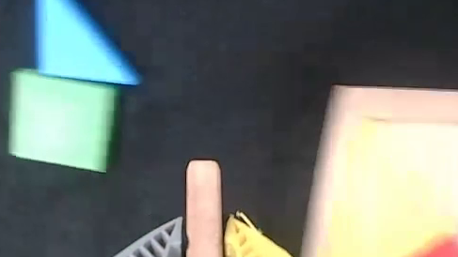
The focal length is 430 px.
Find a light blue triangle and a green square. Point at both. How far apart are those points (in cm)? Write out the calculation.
Light blue triangle: at (76, 35), depth ≈ 15.7 cm
Green square: at (64, 119), depth ≈ 16.8 cm
Difference across the image ≈ 3.1 cm
Depth difference = 16.8 - 15.7 = 1.1 cm
Distance = sqrt(difference across the image^2 + depth difference^2) = sqrt(3.1^2 + 1.1^2) = 3.3 cm
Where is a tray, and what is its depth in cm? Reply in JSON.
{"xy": [325, 180], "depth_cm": 18.3}
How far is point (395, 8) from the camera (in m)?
0.159
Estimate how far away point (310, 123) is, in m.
0.178
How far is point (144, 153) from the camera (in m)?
0.183
